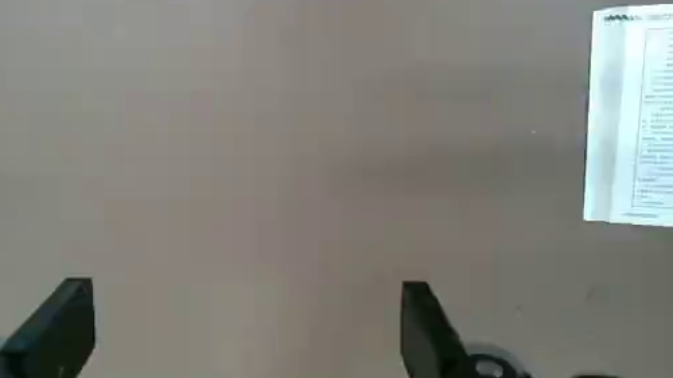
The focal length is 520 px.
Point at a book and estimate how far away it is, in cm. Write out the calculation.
Location: (654, 116)
Edge pixels: (644, 6), (644, 225)
Apparent span = 225 - 6 = 219 px
True span ≈ 24.8 cm
Distance = focal length × true span / apparent span = 520 × 24.8 / 219 = 58.9 cm
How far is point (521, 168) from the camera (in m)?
0.593
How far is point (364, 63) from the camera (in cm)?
58.1
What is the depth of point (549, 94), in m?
0.578
